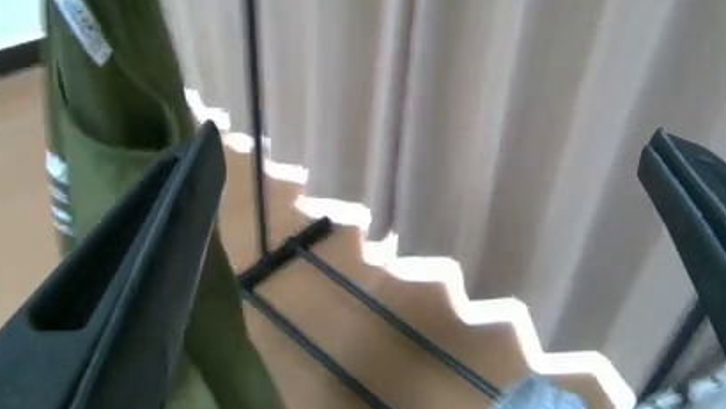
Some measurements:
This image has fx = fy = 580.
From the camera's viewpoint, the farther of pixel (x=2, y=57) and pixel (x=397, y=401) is pixel (x=2, y=57).
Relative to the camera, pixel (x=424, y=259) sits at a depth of 119 centimeters.
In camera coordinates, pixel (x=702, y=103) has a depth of 71 centimeters.
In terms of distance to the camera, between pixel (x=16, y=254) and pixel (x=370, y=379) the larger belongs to pixel (x=16, y=254).
